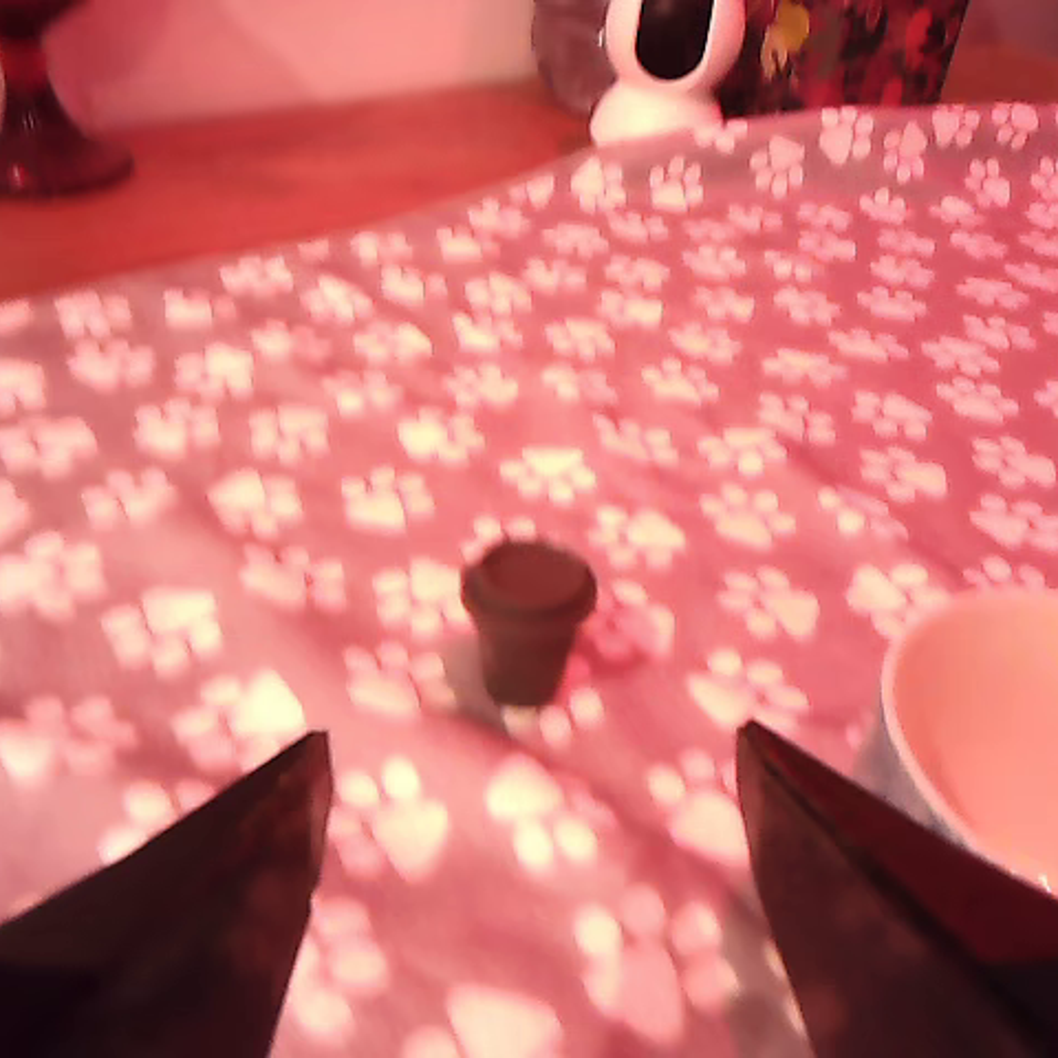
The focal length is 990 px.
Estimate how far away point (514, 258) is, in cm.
52.1
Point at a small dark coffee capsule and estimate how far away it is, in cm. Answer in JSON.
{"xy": [527, 624], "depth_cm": 24.8}
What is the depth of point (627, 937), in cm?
22.4
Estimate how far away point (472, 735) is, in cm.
26.7
